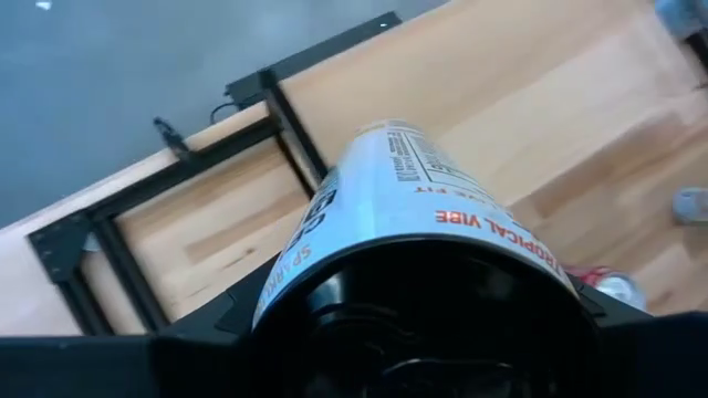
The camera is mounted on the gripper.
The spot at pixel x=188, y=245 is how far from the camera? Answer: Roughly 42.2 centimeters.
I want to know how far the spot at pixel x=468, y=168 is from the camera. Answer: Roughly 32.4 centimeters.
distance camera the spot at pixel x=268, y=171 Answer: Roughly 44.4 centimeters.
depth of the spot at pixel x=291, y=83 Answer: Roughly 30.7 centimeters.
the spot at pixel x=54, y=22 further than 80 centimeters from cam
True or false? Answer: True.
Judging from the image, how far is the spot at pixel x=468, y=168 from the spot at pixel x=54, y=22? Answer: Roughly 146.6 centimeters.
